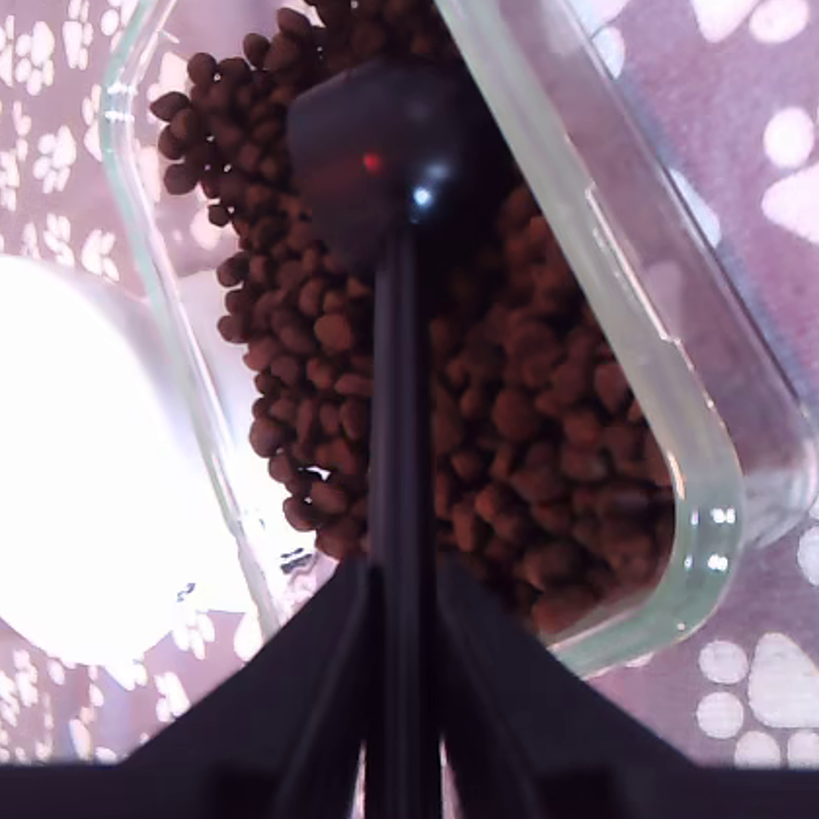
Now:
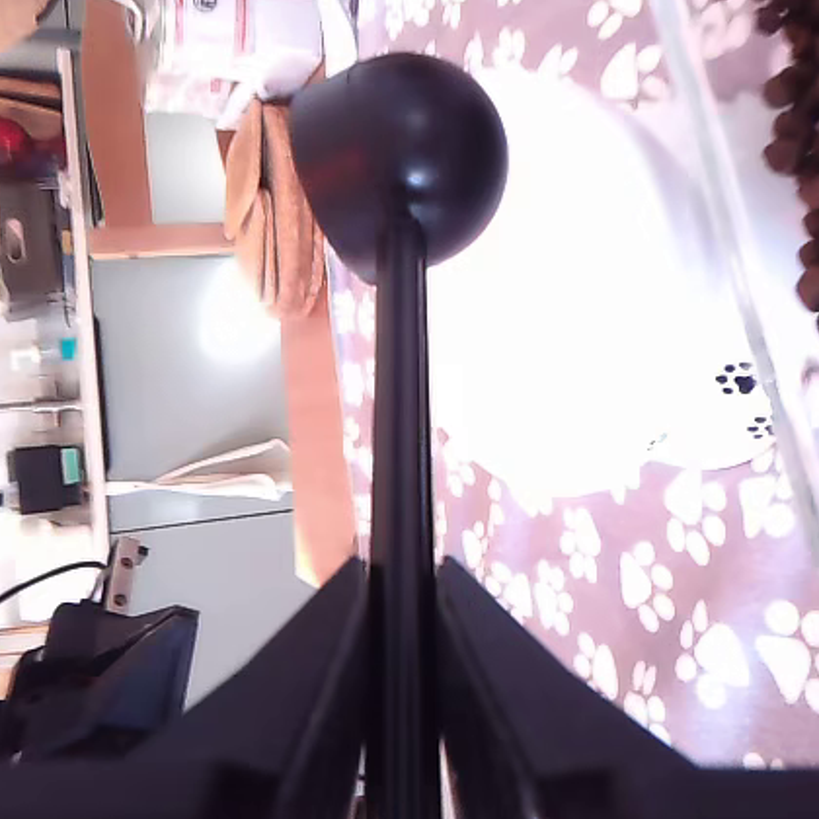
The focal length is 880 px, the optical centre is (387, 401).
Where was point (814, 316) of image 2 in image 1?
[266, 462]
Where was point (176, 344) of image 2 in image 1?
out of view
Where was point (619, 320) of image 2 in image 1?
[132, 481]
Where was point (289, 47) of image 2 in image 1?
out of view
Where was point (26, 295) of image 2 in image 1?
out of view
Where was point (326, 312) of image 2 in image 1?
out of view
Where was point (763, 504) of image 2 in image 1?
hidden
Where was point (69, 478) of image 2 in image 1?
out of view
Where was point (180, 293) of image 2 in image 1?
out of view
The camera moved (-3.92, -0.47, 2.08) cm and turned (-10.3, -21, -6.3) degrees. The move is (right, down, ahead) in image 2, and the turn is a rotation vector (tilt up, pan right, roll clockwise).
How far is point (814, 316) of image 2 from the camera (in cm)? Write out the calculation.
Match in image 1: (266, 462)
Lens distortion: small
With the camera's turn undone = (266, 462) rotated by (10.3, 21, 6.3) degrees = (596, 306)
Disparity in x = 596 - 814 = -218 px
Pixels from centre = 596 - 387 = 209 px
Depth = (focal length * move right - pixels from centre * move ahead) / disparity = (880 * (-3.92) - 209 * 2.08) / (-218) = (-3449.6 - 434.72) / (-218) = -3884.32 / (-218) = 17.8 cm
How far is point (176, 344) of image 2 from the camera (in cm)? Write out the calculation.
Match in image 1: out of view, so can't triangulate
Depth ~ 238.7 cm
